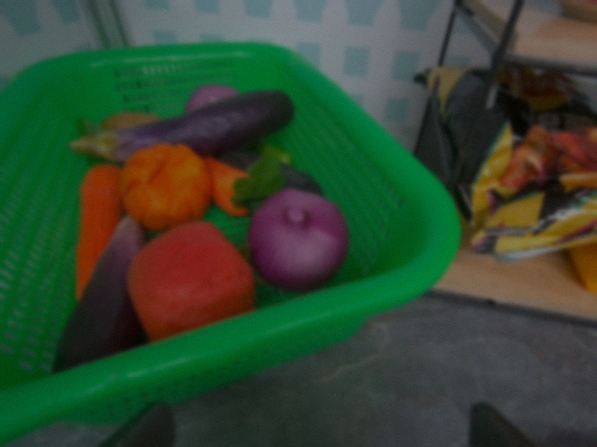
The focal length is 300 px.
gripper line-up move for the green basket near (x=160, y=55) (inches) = left: 6.3; up: 4.6
